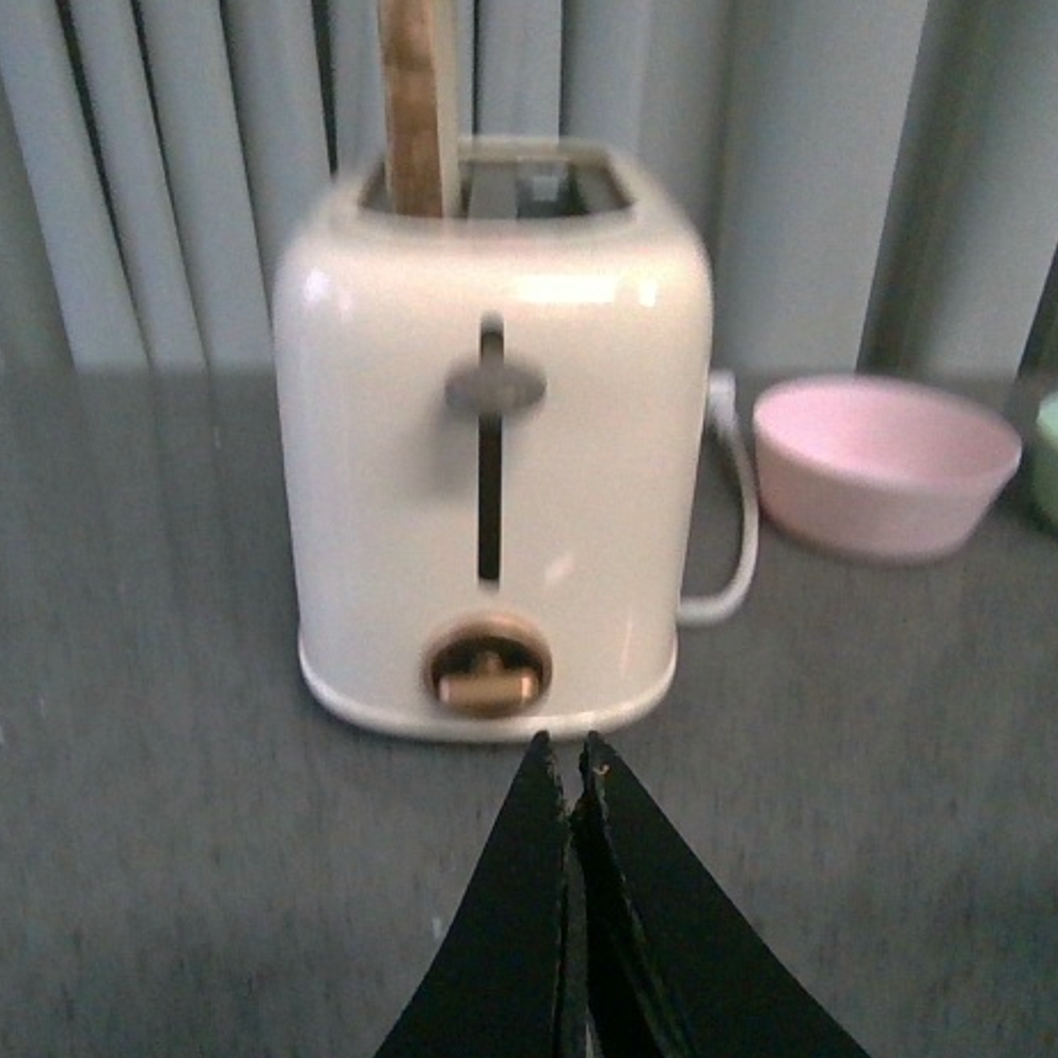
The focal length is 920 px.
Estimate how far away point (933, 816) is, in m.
0.279
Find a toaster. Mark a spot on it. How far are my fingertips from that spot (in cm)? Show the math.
Where the fingertips would meet: at (546, 746), depth ~ 10.2 cm
Toaster: at (495, 367), depth ~ 21.1 cm
Ahead = object depth - fingertip depth = 21.1 - 10.2 = 10.9 cm
Right of the fingertips ~ -0.2 cm
Down from the fingertips ~ -6.4 cm
Total distance = sqrt(ahead**2 + right**2 + down**2) = sqrt(10.9**2 + (-0.2)**2 + (-6.4)**2) = 12.6 cm
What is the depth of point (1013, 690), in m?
0.330
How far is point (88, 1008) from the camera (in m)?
0.226
